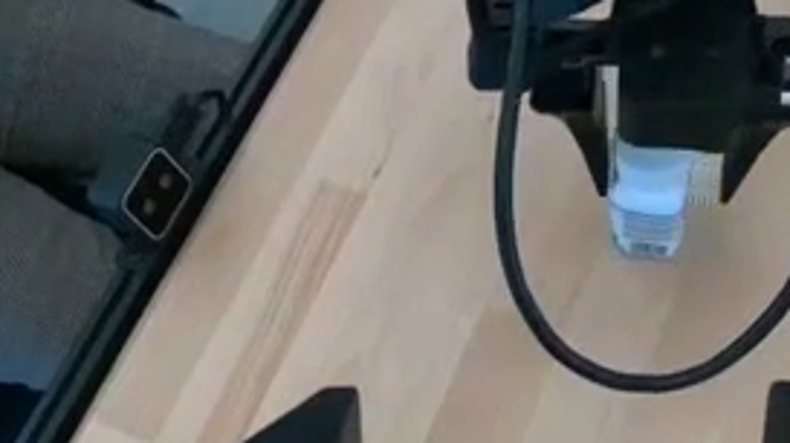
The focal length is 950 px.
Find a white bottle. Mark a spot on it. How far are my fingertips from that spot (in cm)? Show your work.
Where the fingertips would meet: pixel (584, 438), depth: about 10.9 cm
White bottle: pixel (649, 186), depth: about 46.0 cm
Forward = object depth - fingertip depth = 46.0 - 10.9 = 35.1 cm
Right of the fingertips: about 6.6 cm
Down from the fingertips: about -6.3 cm
Total distance = sqrt(forward^2 + right^2 + down^2) = sqrt(35.1^2 + 6.6^2 + (-6.3)^2) = 36.3 cm
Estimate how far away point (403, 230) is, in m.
0.552
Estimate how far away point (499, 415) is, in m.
0.498
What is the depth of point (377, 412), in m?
0.508
